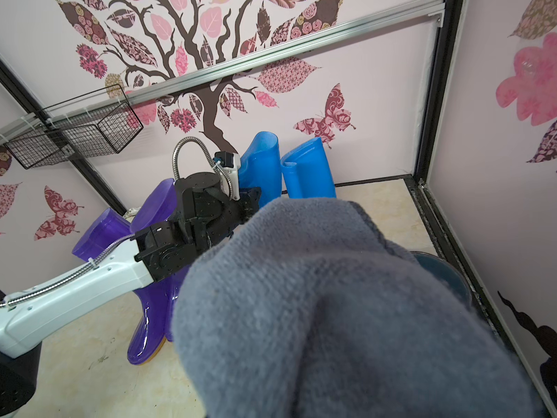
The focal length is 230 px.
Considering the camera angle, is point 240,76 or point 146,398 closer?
point 146,398

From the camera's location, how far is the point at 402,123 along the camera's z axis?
73.1 centimetres

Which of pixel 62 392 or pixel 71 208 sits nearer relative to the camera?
pixel 62 392

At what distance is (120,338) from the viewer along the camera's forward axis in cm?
61.3

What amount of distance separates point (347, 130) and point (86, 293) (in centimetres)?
74.1

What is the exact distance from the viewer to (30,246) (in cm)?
72.5

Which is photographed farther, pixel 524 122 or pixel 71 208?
pixel 71 208

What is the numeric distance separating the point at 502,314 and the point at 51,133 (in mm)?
1334

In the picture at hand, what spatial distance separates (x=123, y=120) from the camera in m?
0.743

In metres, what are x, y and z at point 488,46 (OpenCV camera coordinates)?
(0.386, -0.280, 0.444)

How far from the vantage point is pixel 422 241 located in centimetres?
60.5

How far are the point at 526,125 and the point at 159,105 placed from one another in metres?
0.878

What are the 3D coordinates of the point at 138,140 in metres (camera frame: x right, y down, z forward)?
(-0.515, -0.235, 0.825)

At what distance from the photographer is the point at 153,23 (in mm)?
590

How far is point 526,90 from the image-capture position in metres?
0.376

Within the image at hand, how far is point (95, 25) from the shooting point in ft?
1.952

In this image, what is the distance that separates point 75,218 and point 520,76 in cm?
128.4
